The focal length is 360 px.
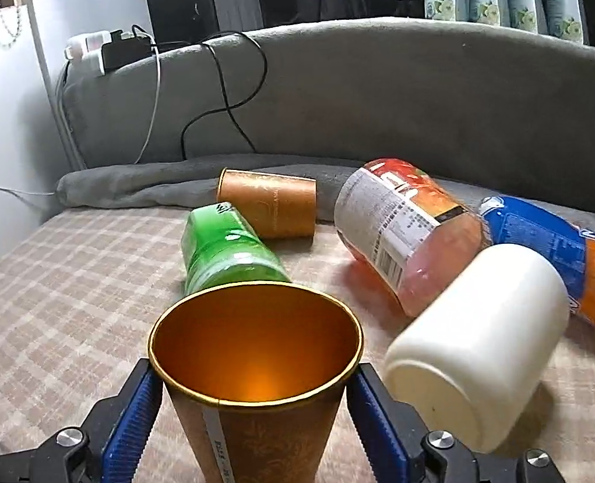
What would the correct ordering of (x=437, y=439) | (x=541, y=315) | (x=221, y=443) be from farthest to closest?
(x=541, y=315)
(x=221, y=443)
(x=437, y=439)

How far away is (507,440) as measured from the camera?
144 mm

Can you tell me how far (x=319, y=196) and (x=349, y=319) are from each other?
236mm

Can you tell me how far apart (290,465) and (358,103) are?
326 millimetres

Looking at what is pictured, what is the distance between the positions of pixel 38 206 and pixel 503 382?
0.670 m

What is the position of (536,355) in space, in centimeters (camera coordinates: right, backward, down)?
(10.9, -12.9, 4.7)

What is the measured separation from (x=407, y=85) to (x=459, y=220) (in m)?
0.184

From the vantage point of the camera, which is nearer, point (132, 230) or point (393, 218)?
point (393, 218)

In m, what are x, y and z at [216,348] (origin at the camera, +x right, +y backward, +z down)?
(-0.034, -0.145, 0.045)

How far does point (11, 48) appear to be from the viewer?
1.293 feet

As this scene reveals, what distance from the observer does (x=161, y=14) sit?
0.794 meters

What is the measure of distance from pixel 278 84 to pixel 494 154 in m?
0.232

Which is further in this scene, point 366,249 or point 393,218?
point 366,249

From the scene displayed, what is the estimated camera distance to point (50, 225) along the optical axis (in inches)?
17.93

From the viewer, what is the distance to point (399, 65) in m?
0.306

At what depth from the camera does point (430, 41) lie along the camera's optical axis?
0.924 ft

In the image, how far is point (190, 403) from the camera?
0.290ft

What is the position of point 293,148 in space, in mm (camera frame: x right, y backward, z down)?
(-3, -393, -104)

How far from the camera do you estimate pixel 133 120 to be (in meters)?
0.451

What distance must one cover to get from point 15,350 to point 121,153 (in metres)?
0.354

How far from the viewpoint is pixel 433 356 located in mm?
127

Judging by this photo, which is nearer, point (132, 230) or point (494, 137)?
point (494, 137)

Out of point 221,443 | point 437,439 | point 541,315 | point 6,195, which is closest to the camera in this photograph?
point 437,439
